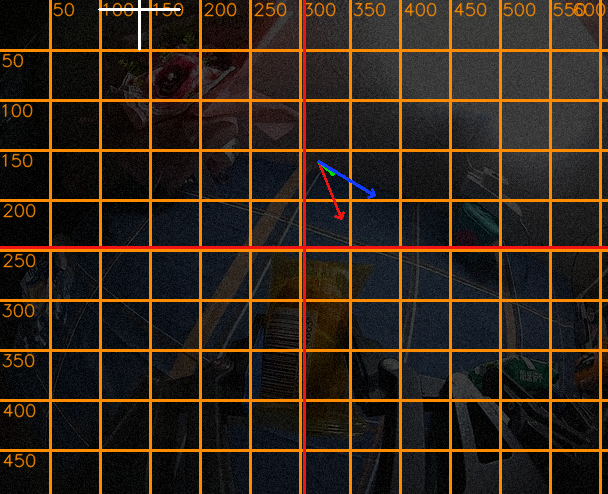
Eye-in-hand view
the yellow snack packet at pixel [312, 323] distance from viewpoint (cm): 10.5
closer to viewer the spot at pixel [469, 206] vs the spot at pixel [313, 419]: spot at pixel [313, 419]
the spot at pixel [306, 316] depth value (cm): 10.6
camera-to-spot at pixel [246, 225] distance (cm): 34.0
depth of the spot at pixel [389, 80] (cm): 25.9
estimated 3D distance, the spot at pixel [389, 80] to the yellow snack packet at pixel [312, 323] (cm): 36.4
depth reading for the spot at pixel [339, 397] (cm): 10.0
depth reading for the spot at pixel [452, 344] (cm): 25.1
